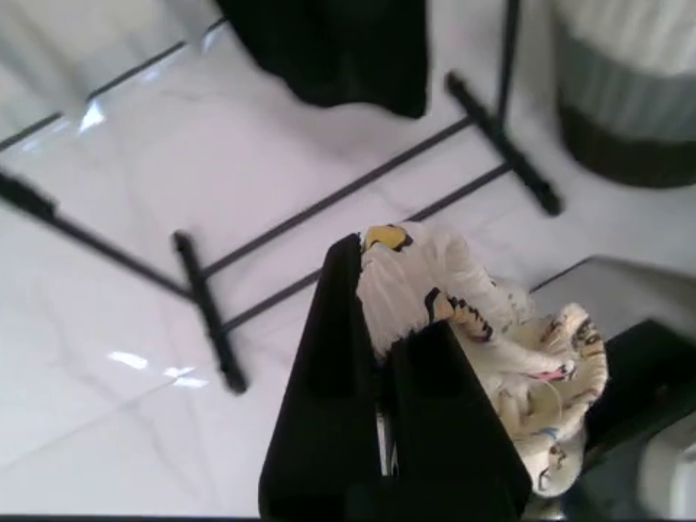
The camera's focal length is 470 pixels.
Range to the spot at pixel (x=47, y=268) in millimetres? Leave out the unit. 1160
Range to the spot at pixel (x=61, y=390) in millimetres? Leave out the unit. 1022
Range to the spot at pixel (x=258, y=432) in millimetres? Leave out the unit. 903
